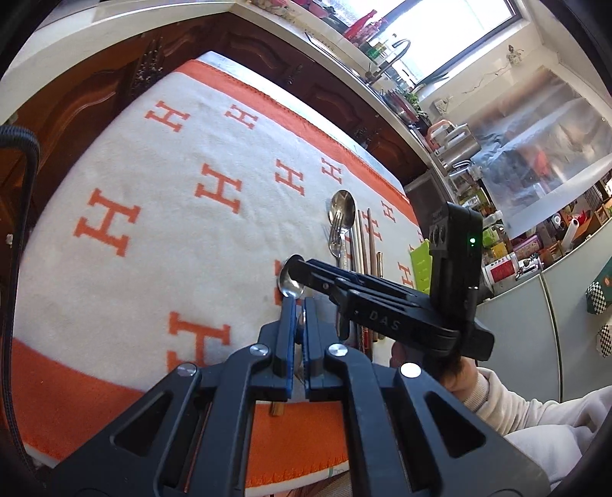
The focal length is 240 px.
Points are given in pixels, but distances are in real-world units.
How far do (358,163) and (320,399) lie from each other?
19.74 inches

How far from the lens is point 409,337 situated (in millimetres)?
120

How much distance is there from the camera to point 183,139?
8.11 inches

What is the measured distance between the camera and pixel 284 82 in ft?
2.210

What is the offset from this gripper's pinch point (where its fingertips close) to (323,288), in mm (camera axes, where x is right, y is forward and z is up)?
(18, 48, -3)

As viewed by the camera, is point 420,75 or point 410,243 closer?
point 410,243

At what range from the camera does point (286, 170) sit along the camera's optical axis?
298 mm

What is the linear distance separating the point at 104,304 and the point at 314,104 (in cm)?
86.9

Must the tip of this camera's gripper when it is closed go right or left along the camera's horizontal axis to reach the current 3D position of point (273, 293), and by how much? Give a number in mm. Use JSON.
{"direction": "left", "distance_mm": 23}

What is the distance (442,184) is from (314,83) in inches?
27.06

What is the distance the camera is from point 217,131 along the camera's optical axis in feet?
0.805

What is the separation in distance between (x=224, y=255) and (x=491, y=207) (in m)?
1.288

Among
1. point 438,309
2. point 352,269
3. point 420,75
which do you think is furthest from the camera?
point 420,75

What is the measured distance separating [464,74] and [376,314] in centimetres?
171.9

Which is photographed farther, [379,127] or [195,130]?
[379,127]

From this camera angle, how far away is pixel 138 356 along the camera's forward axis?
106 millimetres

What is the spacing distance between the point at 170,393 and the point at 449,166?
1363 millimetres

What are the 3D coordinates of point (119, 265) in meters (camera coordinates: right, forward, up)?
(-0.121, 0.123, -0.017)

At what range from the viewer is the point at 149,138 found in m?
0.179

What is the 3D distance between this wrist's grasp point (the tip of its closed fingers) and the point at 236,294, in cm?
6.7

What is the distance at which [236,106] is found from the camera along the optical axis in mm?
298

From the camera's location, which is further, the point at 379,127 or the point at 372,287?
the point at 379,127

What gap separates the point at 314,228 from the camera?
0.912ft

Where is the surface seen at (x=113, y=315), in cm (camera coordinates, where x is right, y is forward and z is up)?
(-11.7, 10.7, -4.7)

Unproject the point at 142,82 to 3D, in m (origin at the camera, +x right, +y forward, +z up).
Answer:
(-0.286, 0.279, 0.286)

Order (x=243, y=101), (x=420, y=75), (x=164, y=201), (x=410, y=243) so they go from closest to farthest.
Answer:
1. (x=164, y=201)
2. (x=243, y=101)
3. (x=410, y=243)
4. (x=420, y=75)

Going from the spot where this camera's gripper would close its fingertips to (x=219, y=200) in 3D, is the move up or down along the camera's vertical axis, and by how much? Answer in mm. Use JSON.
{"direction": "up", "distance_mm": 71}
